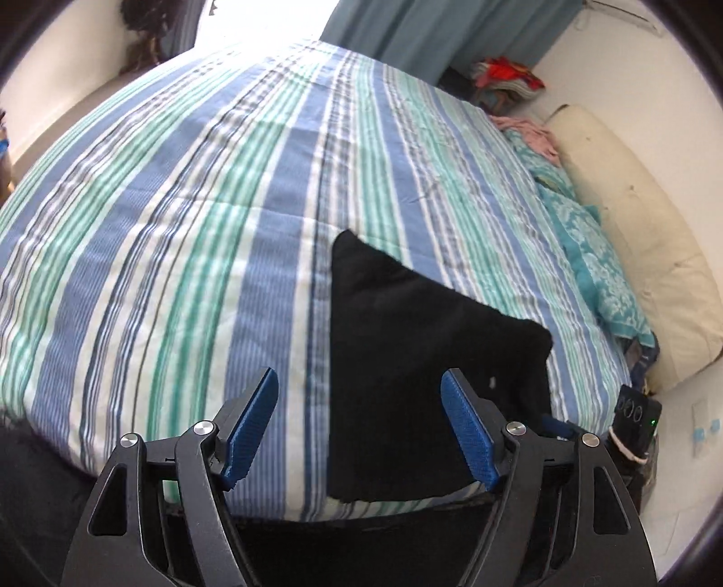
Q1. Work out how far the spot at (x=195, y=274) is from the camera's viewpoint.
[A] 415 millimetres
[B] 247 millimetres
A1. B

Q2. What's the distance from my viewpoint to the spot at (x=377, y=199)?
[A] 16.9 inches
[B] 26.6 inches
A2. A

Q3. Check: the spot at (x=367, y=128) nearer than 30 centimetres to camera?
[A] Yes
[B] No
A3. B

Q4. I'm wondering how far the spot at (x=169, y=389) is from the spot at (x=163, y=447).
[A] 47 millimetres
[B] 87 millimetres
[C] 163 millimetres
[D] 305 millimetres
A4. C

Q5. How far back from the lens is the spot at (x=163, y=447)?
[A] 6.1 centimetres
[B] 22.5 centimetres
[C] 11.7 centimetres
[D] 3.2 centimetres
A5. A

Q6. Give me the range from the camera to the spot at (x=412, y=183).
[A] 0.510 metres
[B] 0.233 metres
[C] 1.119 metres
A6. A

